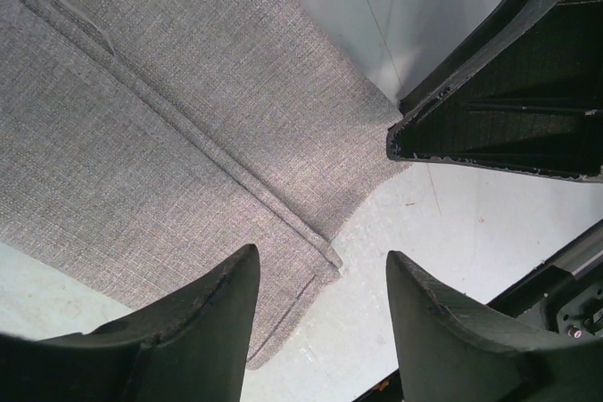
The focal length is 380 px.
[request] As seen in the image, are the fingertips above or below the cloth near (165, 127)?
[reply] Below
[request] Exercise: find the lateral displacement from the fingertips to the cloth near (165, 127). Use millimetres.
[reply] 68 mm left
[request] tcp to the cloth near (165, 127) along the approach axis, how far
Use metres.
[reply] About 0.056 m
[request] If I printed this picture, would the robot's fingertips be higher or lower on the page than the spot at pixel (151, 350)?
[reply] Higher
